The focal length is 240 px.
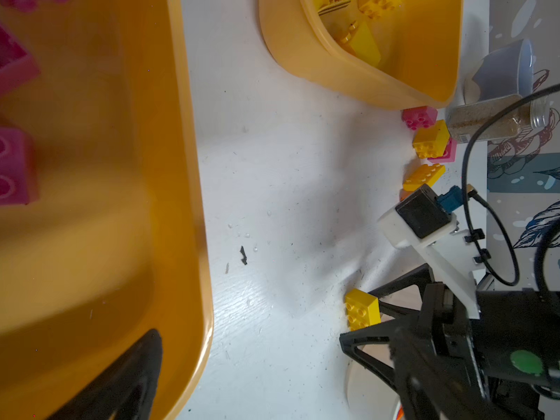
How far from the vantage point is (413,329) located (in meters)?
0.18

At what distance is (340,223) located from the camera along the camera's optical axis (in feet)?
0.89

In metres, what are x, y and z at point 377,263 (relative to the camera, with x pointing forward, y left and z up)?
(0.323, -0.132, -0.068)

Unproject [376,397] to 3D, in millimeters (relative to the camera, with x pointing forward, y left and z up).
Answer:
(260, -104, -189)

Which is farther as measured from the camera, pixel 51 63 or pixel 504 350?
pixel 504 350

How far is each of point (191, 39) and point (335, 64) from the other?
0.341 ft

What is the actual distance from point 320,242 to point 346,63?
0.512 feet

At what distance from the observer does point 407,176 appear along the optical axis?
354 mm

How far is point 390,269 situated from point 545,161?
1.675 ft

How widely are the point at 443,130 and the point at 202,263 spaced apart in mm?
379

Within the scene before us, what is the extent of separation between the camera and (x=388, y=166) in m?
0.32

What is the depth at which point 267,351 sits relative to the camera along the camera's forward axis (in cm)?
22.4

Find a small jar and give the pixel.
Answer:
(483, 116)

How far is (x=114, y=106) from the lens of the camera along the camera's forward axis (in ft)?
0.45

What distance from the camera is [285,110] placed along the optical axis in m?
0.21

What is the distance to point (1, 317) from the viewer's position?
0.12 meters

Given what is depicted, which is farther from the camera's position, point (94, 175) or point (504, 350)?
point (504, 350)

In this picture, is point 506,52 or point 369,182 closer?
point 369,182
